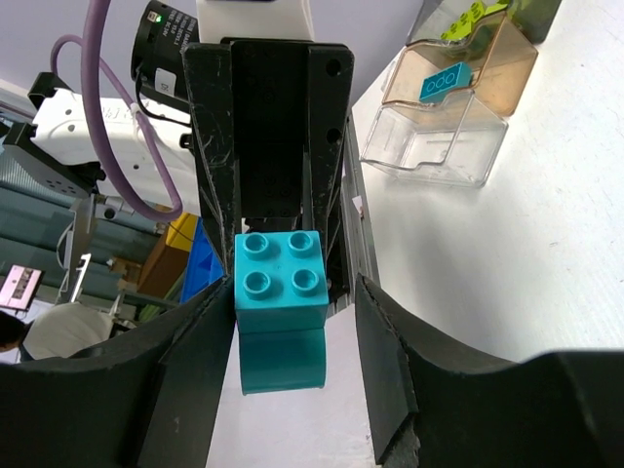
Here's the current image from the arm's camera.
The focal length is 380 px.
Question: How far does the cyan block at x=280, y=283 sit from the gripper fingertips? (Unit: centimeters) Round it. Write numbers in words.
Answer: Two centimetres.

